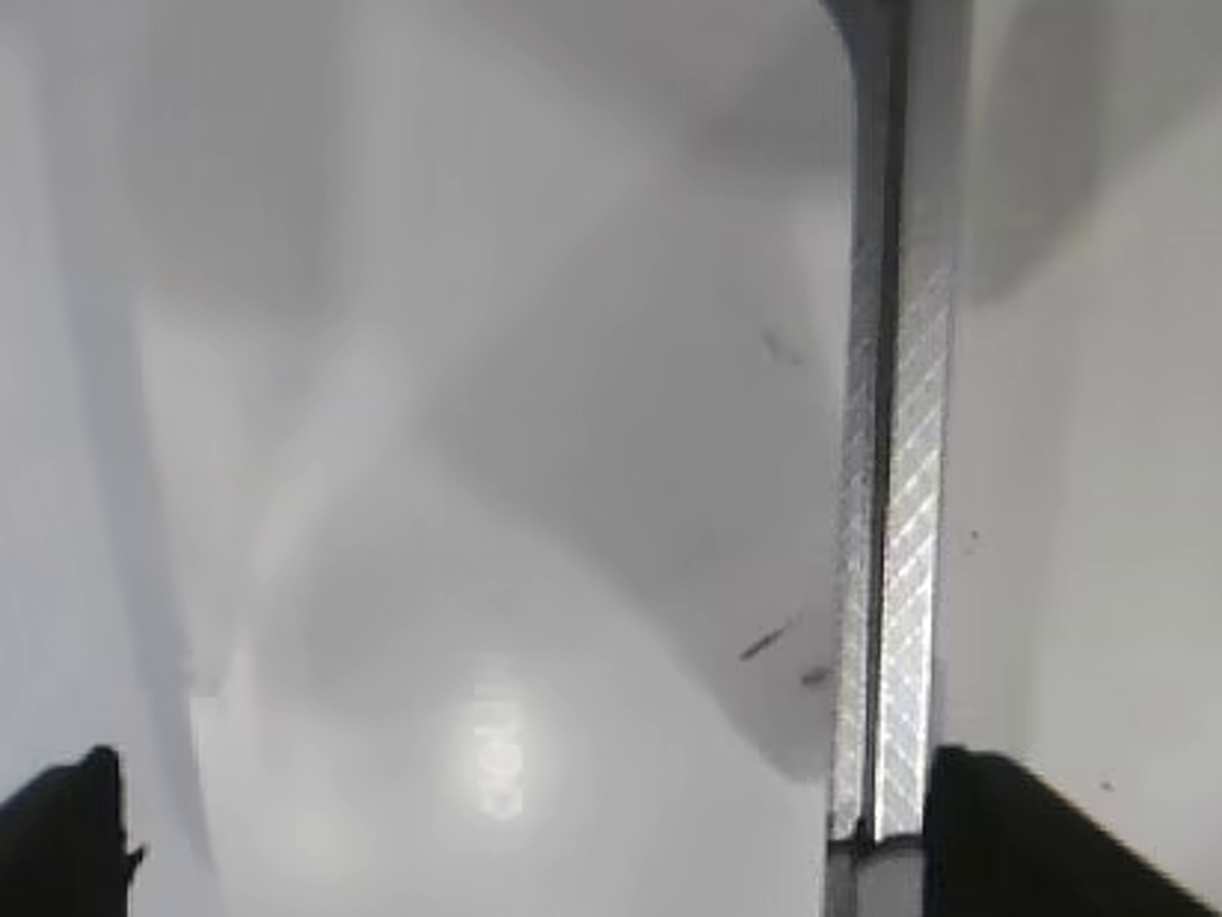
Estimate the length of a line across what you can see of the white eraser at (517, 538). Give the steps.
Physical size ≈ 5.9 cm
Endpoints: (171, 529), (836, 548)
Size in pixels = √((836 − 171)² + (548 − 529)²) = 665 px
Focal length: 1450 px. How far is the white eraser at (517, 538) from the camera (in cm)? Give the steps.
Depth = focal length × physical size ÷ size in pixels = 1450 × 5.9 ÷ 665 = 12.9 cm
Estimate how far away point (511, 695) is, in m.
0.134
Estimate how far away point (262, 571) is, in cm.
13.2
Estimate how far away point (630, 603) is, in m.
0.129
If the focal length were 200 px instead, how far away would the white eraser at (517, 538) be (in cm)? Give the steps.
Depth = focal length × physical size ÷ size in pixels = 200 × 5.9 ÷ 665 = 1.8 cm
